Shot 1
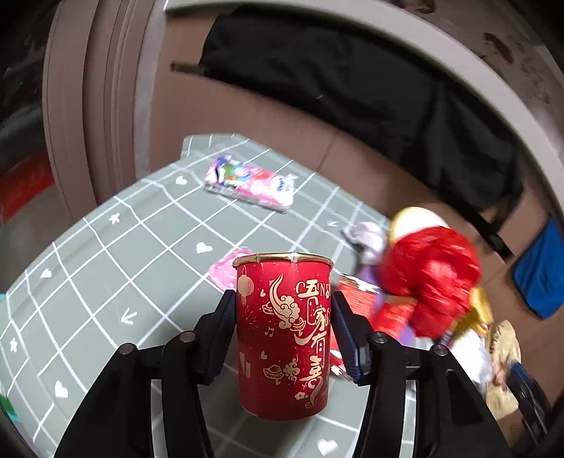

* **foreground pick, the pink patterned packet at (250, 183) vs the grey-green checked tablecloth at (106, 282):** The grey-green checked tablecloth.
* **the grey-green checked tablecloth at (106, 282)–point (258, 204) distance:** 19 cm.
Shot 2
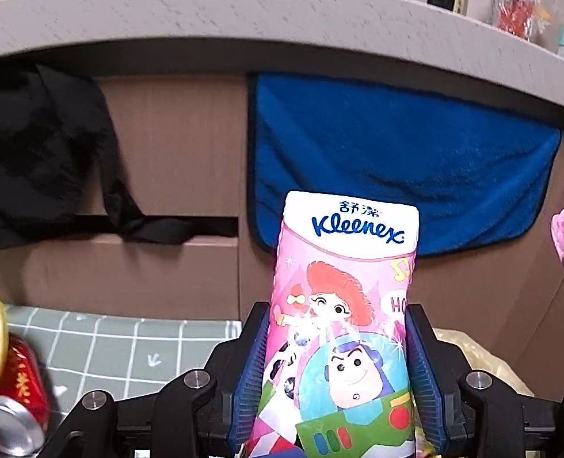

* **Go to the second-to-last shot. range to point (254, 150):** 36 cm.
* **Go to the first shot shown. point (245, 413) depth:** 11 cm.
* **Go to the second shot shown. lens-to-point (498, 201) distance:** 34 cm.
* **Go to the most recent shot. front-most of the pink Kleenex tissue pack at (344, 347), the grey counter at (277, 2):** The pink Kleenex tissue pack.
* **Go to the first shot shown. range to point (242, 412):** 11 cm.
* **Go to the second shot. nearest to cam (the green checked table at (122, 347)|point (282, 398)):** Point (282, 398).
